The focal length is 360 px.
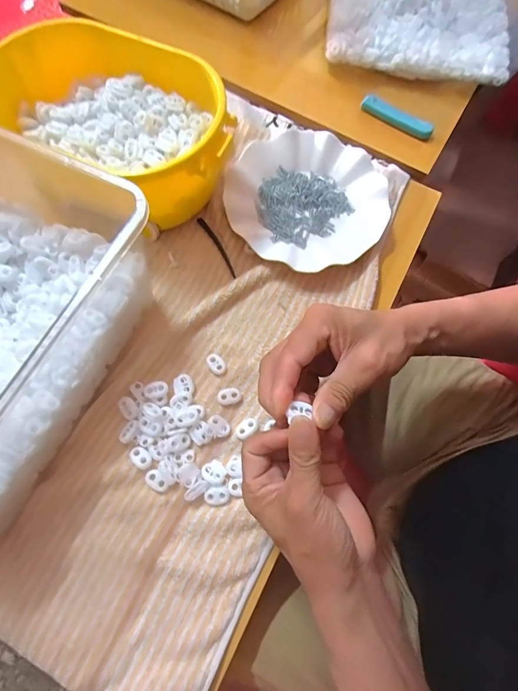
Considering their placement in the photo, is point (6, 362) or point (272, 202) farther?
point (272, 202)

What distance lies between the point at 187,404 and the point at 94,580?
0.159m

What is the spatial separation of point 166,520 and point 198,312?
0.194 m

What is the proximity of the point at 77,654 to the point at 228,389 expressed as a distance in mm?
235

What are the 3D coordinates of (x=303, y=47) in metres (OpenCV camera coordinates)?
(0.068, -0.452, 0.548)

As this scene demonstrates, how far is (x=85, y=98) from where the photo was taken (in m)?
0.399

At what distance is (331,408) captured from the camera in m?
0.253

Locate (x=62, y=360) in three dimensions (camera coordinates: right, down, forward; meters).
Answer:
(-0.162, 0.012, 0.297)

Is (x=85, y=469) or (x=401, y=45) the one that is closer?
(x=85, y=469)

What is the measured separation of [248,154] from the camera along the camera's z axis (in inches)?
16.81

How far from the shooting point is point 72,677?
274 mm

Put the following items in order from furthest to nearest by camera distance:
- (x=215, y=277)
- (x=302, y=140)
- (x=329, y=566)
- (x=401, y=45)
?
(x=401, y=45) > (x=302, y=140) > (x=215, y=277) > (x=329, y=566)

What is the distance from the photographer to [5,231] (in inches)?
13.15

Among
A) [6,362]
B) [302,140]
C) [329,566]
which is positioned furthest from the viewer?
[302,140]

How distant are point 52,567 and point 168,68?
18.85 inches

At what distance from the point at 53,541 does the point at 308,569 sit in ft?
0.722

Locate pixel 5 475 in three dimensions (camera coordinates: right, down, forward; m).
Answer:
(-0.181, 0.093, 0.257)

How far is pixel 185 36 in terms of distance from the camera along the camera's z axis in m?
0.529

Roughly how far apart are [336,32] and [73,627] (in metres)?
0.726

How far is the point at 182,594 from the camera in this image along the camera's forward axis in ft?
0.972

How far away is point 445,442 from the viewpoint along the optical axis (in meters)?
0.414

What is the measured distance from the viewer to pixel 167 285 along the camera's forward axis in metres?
0.383

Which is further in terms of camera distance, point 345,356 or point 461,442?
point 461,442
